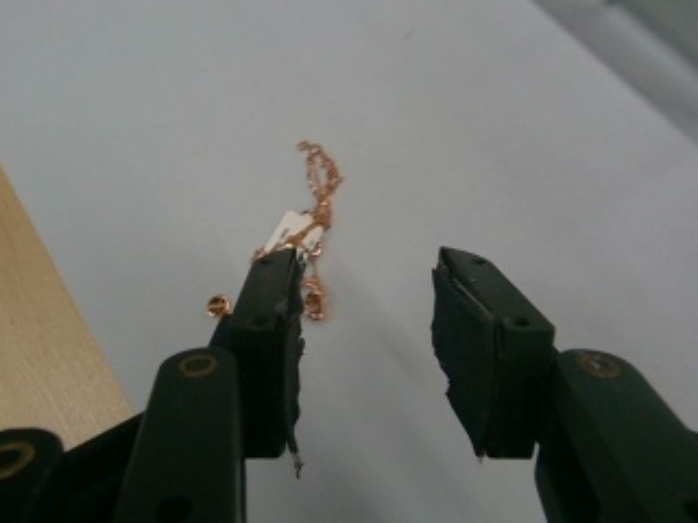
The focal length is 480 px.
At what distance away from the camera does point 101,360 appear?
0.554 ft

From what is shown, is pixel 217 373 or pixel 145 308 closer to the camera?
pixel 217 373

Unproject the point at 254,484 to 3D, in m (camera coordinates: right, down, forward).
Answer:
(-0.029, 0.068, 0.142)

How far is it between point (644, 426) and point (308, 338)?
0.345ft

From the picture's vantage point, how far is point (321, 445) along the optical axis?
144 millimetres

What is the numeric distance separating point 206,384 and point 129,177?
12.8cm

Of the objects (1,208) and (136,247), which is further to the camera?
(1,208)

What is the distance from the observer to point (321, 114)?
0.17 meters

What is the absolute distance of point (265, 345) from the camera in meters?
0.07

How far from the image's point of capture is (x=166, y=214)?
164 mm

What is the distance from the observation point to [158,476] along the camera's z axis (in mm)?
50

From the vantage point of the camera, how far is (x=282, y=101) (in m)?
0.17

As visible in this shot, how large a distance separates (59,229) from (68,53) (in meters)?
0.07

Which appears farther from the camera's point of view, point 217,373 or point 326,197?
point 326,197

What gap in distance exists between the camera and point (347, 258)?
158 mm

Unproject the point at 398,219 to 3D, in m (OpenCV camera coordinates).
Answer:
(0.016, -0.014, 0.161)

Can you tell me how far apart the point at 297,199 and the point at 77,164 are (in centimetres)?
8.3
